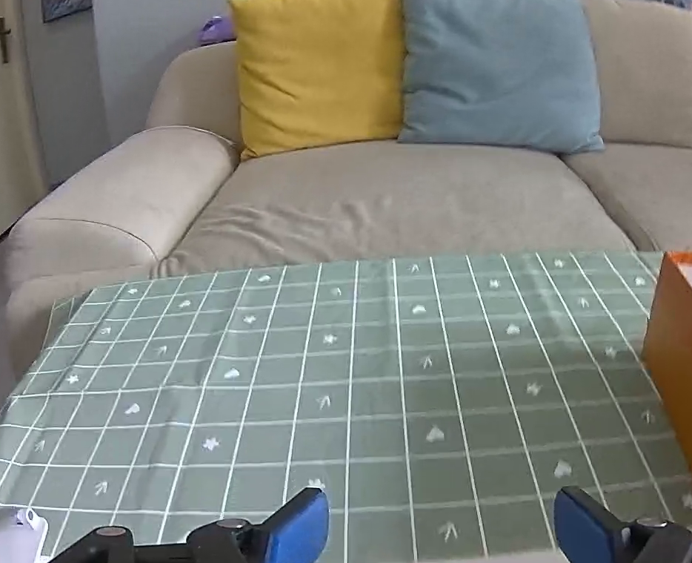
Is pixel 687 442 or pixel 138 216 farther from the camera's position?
pixel 138 216

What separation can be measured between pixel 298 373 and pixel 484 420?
0.183 meters

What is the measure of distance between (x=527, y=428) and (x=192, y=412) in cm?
29.8

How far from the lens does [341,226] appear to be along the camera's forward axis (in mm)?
824

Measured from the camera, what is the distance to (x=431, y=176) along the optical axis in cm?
95.9

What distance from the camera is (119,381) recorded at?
0.539 m

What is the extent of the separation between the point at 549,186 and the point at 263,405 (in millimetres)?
665

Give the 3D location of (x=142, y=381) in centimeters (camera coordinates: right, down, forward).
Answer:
(-21.1, 9.5, 53.4)

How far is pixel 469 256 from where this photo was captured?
0.713 m

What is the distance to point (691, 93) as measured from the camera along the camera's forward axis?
1141 mm

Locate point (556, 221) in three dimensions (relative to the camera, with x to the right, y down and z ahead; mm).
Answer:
(318, -99, 804)

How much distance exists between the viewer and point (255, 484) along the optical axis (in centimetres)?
40.4

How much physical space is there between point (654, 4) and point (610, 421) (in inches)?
49.67

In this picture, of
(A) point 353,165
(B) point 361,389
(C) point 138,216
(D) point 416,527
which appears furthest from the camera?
(A) point 353,165

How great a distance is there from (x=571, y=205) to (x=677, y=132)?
0.579m

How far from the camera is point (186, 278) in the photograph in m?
0.732

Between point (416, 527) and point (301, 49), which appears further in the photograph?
point (301, 49)

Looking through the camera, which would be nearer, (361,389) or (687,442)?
(687,442)

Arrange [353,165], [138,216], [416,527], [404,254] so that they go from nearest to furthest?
[416,527]
[404,254]
[138,216]
[353,165]

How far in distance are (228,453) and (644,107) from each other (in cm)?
120.4

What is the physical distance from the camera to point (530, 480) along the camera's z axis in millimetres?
375

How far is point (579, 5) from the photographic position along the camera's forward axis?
1133 mm

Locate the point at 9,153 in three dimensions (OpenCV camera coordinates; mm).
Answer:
(-1750, -710, 2421)
